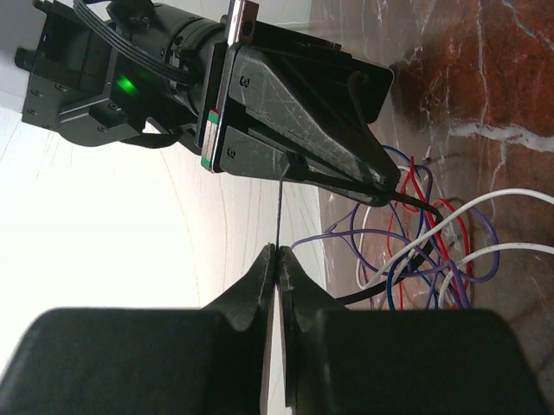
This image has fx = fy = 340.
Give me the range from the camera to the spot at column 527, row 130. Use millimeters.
118
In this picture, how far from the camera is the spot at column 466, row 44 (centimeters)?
15.0
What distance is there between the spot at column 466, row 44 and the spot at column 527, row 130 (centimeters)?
5.6
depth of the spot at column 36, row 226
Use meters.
0.693
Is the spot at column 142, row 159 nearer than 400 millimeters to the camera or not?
No
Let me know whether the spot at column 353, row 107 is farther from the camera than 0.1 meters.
Yes
